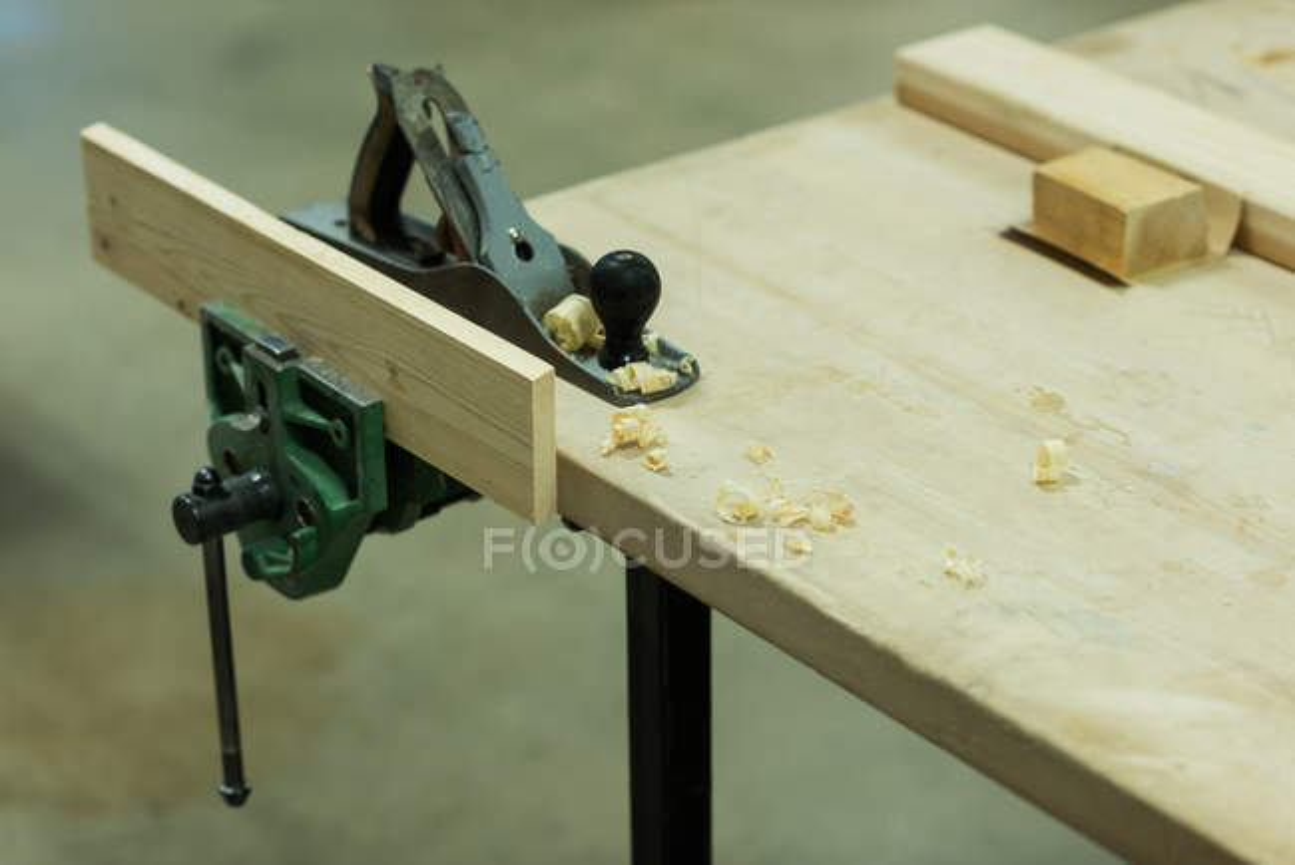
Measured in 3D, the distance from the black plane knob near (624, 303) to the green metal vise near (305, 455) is 0.22 meters.
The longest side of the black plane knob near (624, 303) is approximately 0.06 meters.
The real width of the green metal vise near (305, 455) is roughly 0.16 meters.
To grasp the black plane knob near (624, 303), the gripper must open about 0.04 meters.
